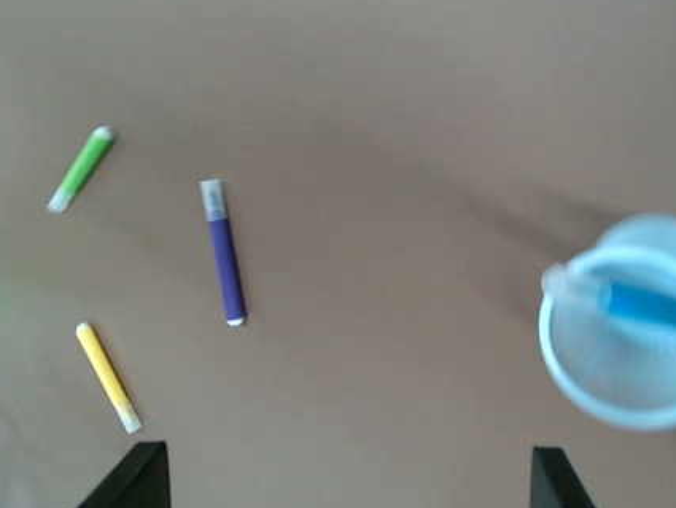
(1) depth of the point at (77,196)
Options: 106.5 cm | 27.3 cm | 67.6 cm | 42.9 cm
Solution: 67.6 cm
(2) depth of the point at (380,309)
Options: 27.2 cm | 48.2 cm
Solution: 48.2 cm
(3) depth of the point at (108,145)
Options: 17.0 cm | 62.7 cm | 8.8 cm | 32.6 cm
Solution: 62.7 cm
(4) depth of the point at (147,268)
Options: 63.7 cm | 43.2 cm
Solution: 63.7 cm
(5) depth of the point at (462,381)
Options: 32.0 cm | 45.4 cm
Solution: 45.4 cm
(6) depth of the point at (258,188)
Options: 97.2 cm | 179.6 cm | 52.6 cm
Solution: 52.6 cm
